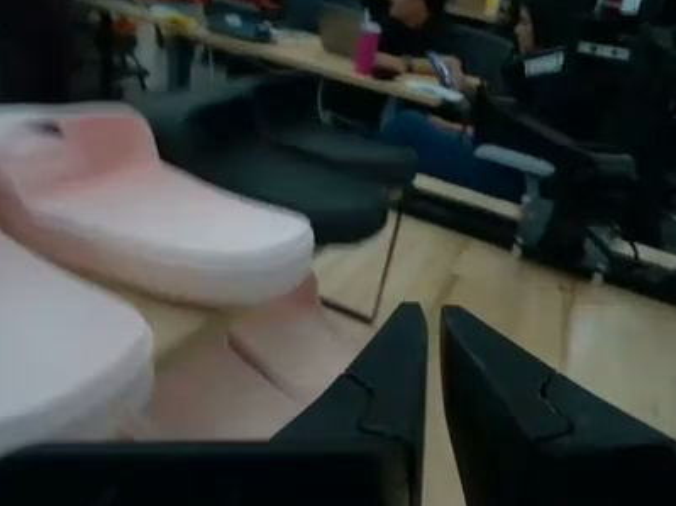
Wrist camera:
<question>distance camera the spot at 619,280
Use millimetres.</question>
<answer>713 mm.</answer>
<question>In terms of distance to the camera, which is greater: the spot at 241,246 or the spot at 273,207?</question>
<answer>The spot at 273,207.</answer>
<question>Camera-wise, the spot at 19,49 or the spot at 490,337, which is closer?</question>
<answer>The spot at 490,337.</answer>
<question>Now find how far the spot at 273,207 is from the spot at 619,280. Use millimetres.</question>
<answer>576 mm.</answer>
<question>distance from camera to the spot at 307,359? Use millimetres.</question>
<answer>432 mm.</answer>
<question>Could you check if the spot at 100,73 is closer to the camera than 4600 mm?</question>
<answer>Yep.</answer>
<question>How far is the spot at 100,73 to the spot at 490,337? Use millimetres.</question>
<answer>3451 mm.</answer>
